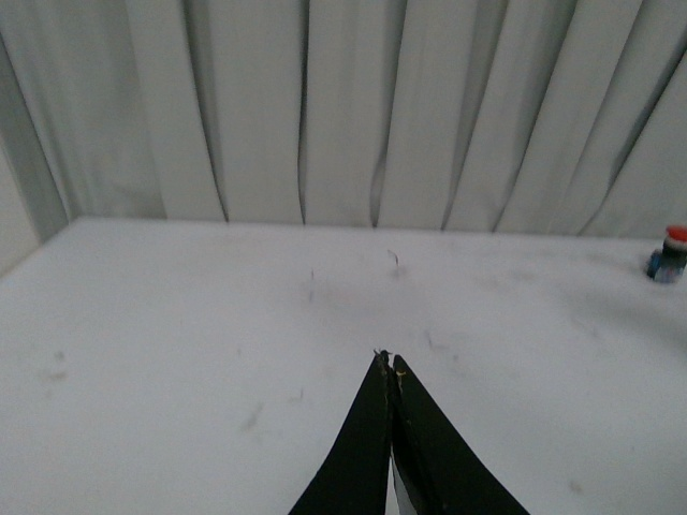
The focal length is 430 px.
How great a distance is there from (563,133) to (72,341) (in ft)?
2.15

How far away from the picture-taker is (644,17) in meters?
0.49

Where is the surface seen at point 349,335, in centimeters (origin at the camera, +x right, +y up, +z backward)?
(0.6, -8.1, -48.3)

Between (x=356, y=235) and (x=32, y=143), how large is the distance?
49.1cm

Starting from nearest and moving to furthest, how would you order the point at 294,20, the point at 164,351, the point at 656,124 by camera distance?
1. the point at 164,351
2. the point at 294,20
3. the point at 656,124

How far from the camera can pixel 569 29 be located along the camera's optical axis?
1.647ft

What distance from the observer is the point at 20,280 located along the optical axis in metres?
0.55

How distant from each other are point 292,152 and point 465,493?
1.941 ft

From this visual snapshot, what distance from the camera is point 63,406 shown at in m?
0.39

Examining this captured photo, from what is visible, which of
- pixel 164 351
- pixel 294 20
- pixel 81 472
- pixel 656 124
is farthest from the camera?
pixel 656 124

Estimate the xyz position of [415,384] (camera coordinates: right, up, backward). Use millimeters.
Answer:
(15, -25, -87)

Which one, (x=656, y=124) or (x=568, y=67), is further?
(x=656, y=124)

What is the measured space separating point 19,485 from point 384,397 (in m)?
0.38

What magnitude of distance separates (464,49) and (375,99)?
0.12 meters

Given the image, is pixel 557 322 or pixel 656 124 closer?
pixel 557 322

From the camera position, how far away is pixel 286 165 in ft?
2.06

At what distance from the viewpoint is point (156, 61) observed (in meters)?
0.54

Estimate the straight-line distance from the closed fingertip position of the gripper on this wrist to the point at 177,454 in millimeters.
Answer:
319

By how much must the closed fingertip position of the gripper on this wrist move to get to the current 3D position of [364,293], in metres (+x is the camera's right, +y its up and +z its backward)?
(0.017, -0.017, -0.450)

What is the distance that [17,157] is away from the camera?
1.915 ft

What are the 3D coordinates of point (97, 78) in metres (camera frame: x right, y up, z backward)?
(-0.329, 0.246, -0.564)

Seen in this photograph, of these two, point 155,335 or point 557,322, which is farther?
point 557,322

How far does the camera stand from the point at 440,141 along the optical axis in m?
0.59

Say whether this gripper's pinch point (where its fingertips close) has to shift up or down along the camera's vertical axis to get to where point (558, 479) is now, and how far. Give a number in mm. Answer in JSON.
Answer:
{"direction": "down", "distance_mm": 153}

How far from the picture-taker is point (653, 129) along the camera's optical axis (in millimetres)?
575

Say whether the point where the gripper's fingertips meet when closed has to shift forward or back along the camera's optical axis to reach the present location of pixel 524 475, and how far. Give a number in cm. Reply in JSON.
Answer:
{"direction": "forward", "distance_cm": 24.3}

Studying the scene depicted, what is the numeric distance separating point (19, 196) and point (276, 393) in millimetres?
480
